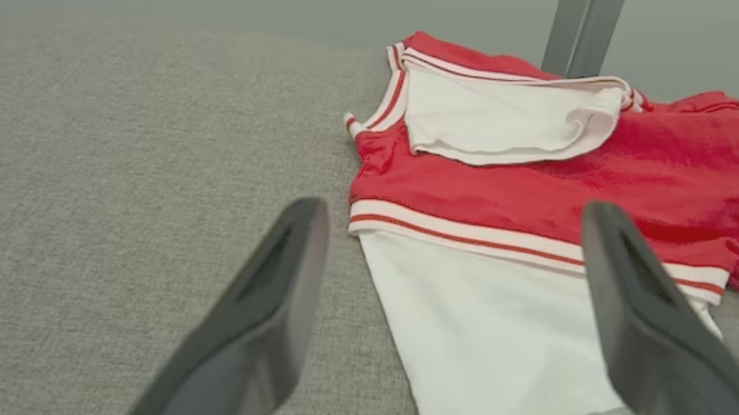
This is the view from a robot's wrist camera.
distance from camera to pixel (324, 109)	0.364 m
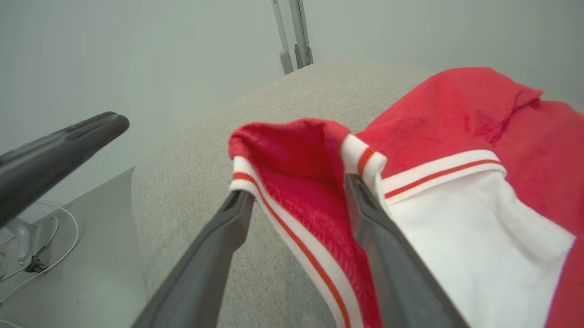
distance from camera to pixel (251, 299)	0.162 m
